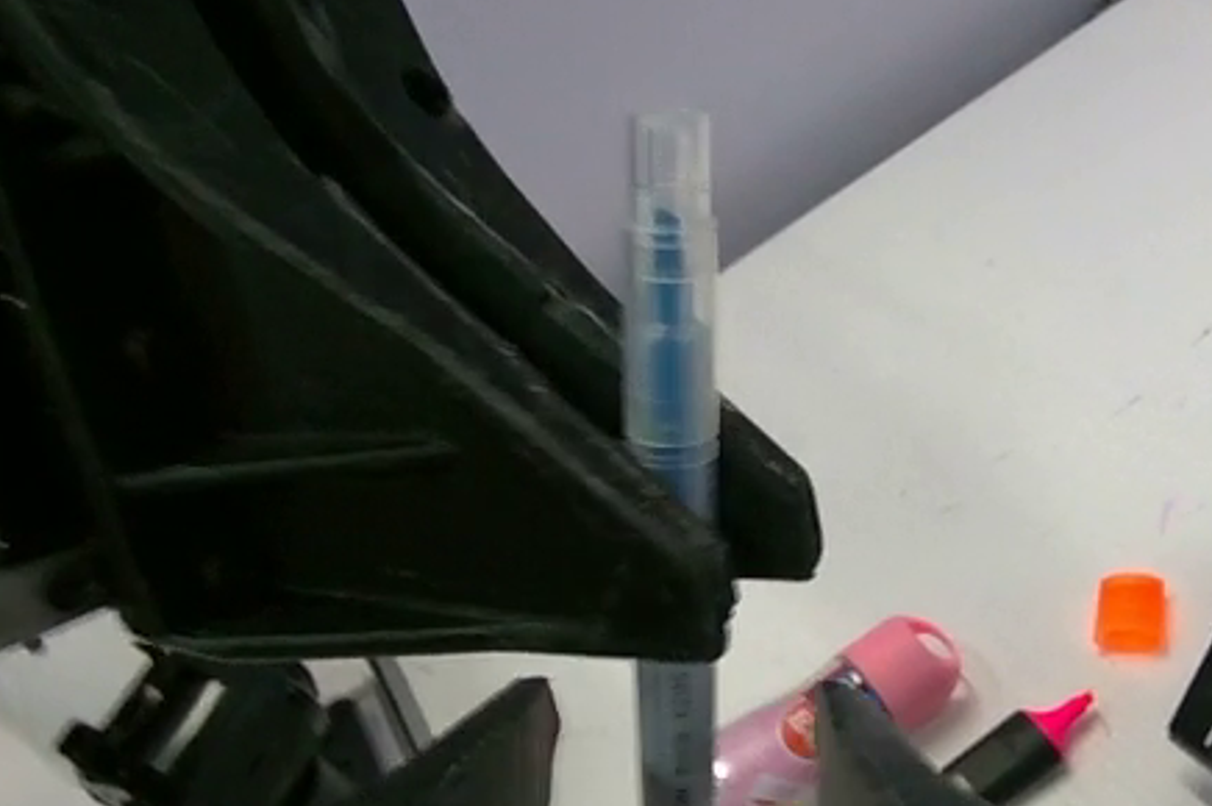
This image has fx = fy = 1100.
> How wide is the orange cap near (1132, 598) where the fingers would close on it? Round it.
around 3 centimeters
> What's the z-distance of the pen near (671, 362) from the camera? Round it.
around 11 centimeters
